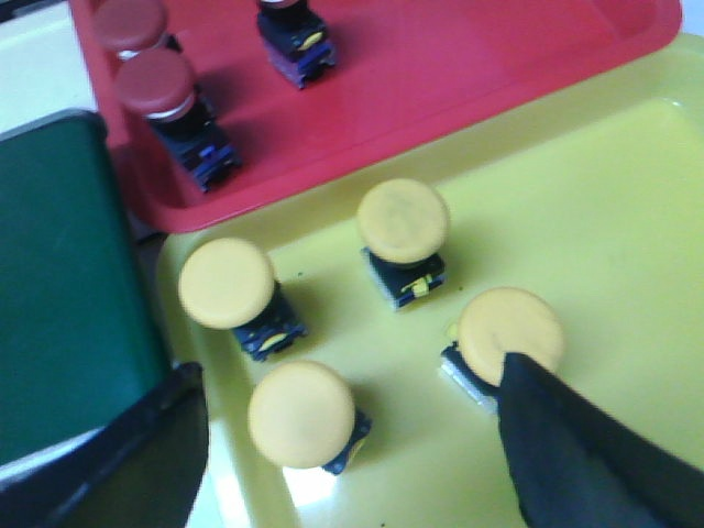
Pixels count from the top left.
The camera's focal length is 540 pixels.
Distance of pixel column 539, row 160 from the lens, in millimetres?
About 312 mm.
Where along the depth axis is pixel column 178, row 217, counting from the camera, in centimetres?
About 28.0 cm.
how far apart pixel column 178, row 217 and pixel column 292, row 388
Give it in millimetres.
About 127 mm.
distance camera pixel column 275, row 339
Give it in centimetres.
About 24.5 cm.
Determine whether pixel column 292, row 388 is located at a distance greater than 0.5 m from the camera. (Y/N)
N.
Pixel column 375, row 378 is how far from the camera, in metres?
About 0.271 m.
